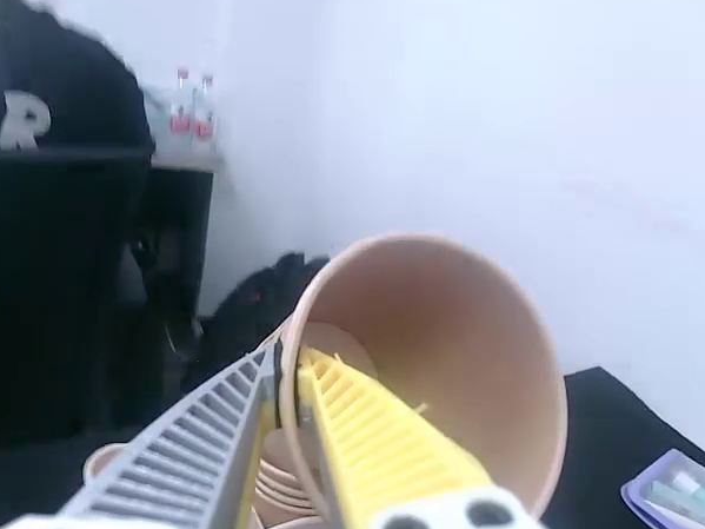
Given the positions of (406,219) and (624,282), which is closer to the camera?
(624,282)

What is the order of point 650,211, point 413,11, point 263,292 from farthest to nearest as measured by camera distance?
point 263,292 > point 413,11 > point 650,211

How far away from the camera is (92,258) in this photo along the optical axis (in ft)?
2.302

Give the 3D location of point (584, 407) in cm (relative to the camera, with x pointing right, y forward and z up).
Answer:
(29.2, 68.9, -18.0)

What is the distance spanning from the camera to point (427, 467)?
88 mm

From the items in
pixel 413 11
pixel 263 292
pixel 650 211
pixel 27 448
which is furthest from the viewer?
pixel 263 292

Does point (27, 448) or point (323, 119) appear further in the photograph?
point (323, 119)

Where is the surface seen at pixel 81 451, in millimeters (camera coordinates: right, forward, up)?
(-234, 458, -162)

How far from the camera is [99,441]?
472mm

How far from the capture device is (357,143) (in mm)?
1155

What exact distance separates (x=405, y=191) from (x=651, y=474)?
63.2 cm

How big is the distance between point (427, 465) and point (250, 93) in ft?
4.686

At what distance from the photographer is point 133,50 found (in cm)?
133.4

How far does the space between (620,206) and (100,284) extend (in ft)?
2.279

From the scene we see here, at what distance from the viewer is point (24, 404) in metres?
0.729

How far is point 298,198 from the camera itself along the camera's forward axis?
1368 millimetres

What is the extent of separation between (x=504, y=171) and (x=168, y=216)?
102.9 cm

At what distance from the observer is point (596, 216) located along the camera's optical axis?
0.724 metres

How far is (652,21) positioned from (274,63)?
0.926 metres

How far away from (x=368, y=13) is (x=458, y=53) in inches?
11.45

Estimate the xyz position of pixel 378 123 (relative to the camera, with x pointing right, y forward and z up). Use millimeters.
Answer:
(53, 1093, 289)

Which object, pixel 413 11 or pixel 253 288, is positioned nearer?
pixel 413 11

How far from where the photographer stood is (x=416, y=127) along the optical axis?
3.287 ft
